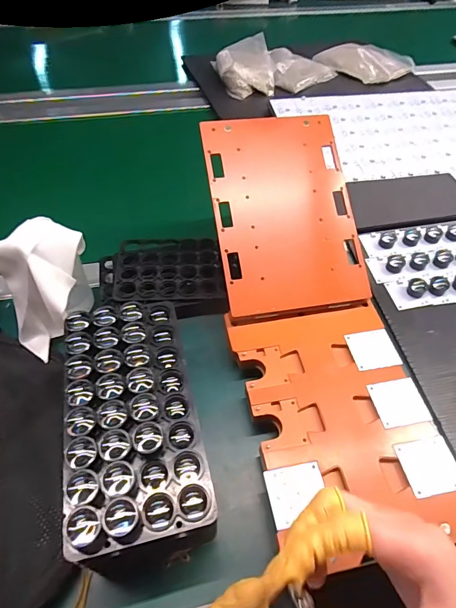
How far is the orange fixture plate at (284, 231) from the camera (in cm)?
45.5
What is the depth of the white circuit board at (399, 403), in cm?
38.1
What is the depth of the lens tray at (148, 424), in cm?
30.8
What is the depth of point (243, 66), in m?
0.817
